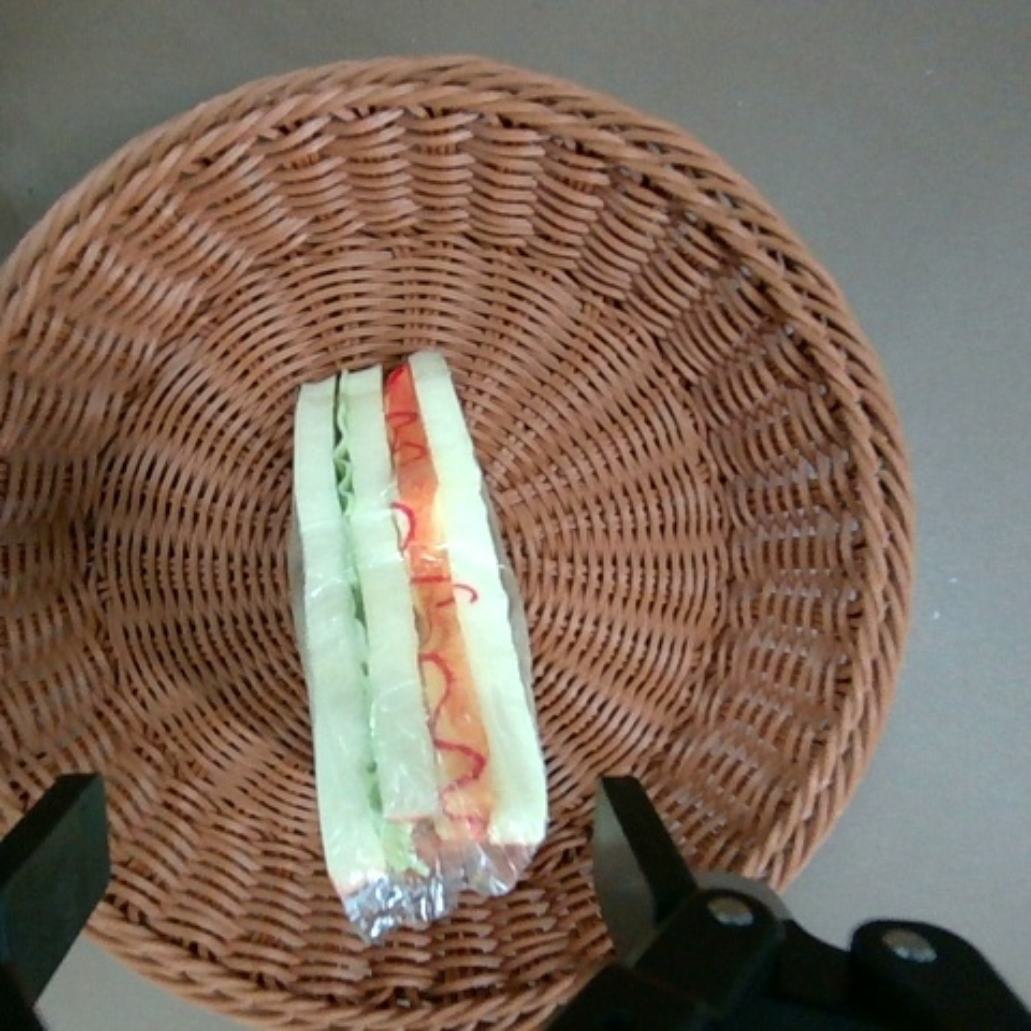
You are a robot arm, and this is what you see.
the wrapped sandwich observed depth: 179 mm
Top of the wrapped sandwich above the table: 133 mm
